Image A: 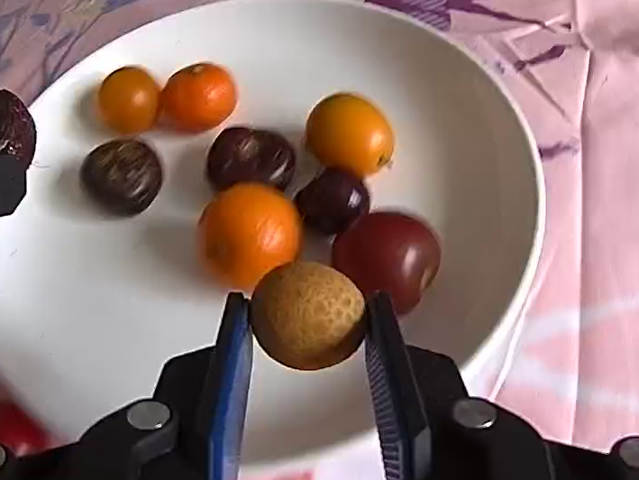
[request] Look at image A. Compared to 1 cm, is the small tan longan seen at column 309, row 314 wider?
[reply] yes
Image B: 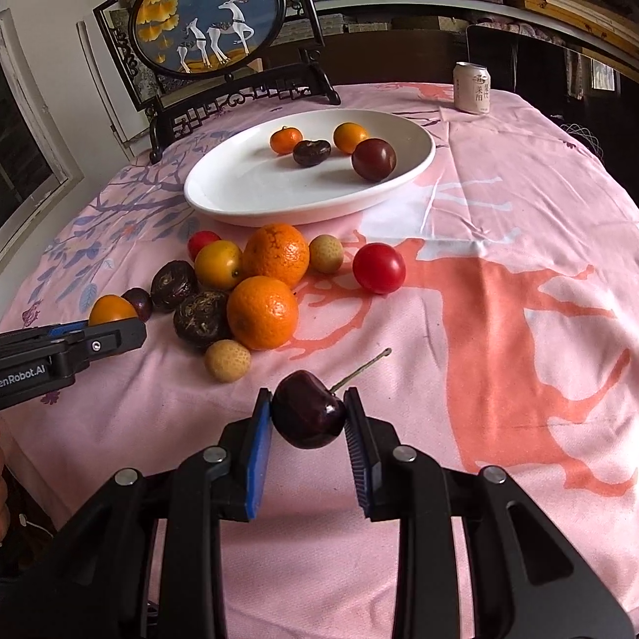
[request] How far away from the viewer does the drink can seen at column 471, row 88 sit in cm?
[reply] 32.4 cm
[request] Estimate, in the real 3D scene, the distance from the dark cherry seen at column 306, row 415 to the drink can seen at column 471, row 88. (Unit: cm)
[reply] 52.8 cm
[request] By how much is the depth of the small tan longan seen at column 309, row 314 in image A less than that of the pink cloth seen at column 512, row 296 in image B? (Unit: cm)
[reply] 4.6 cm
